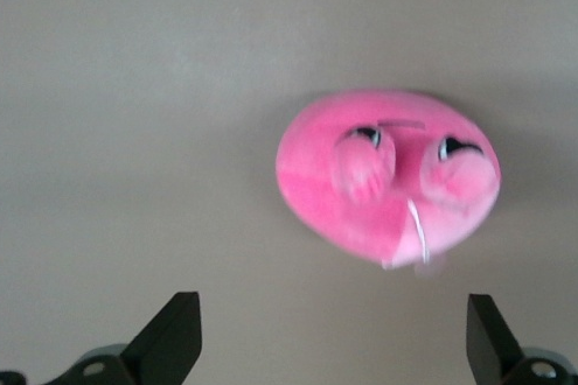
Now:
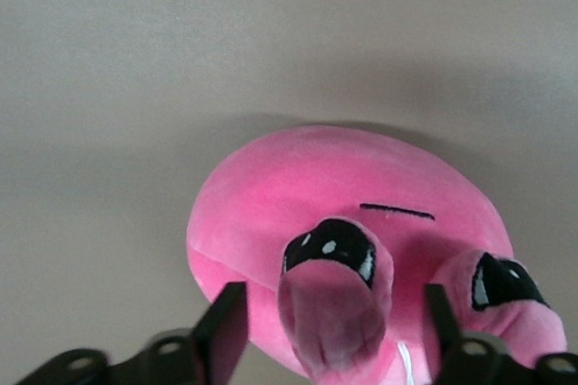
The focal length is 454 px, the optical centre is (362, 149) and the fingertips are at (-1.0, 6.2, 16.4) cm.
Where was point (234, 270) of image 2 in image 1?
[306, 176]
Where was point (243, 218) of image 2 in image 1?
[308, 141]
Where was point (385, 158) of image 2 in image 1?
[392, 96]
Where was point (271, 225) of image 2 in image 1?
[325, 140]
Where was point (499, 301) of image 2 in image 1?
[451, 152]
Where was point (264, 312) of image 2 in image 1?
[326, 200]
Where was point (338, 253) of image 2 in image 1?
[359, 136]
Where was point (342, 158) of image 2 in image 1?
[367, 99]
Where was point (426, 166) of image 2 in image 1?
[423, 101]
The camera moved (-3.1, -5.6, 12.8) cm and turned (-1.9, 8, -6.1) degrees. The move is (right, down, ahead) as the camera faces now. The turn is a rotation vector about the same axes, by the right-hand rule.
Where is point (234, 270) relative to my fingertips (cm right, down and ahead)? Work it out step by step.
In image 1: (306, 176)
Lens distortion: small
With the camera's turn undone = (306, 176) rotated by (1.9, -8, 6.1) degrees = (238, 152)
Parallax in y = 152 - 270 = -118 px
Pixels from centre = 152 - 149 = 3 px
Depth = (focal length * move down - pixels from centre * move ahead) / parallax = (454 * (-5.6) - 3 * 12.8) / (-118) = (-2542.4 - 38.4) / (-118) = -2580.8 / (-118) = 21.9 cm
Right of the camera = (x - centre x) * depth / focal length = (234 - 362) * 21.9 / 454 = -6.2 cm
Down from the camera = (y - centre y) * depth / focal length = (270 - 149) * 21.9 / 454 = 5.8 cm
Offset = (right, down, depth) - fingertips = (-6.2, 5.8, 21.9) - (-1.0, 6.2, 16.4) = (-5.2, -0.4, 5.5) cm
Is that point where the fingertips would close? no
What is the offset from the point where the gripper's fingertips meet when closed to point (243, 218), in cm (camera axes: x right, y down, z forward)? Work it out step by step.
In image 1: (308, 141)
Lens distortion: small
With the camera's turn undone = (308, 141) rotated by (1.9, -8, 6.1) degrees = (244, 116)
Parallax in y = 116 - 218 = -102 px
Pixels from centre = 116 - 149 = -33 px
Depth = (focal length * move down - pixels from centre * move ahead) / parallax = (454 * (-5.6) - (-33) * 12.8) / (-102) = (-2542.4 - (-422.4)) / (-102) = -2120 / (-102) = 20.8 cm
Right of the camera = (x - centre x) * depth / focal length = (243 - 362) * 20.8 / 454 = -5.5 cm
Down from the camera = (y - centre y) * depth / focal length = (218 - 149) * 20.8 / 454 = 3.2 cm
Offset = (right, down, depth) - fingertips = (-5.5, 3.2, 20.8) - (-1.0, 6.2, 16.4) = (-4.5, -3.0, 4.4) cm
Is that point where the fingertips would close? no
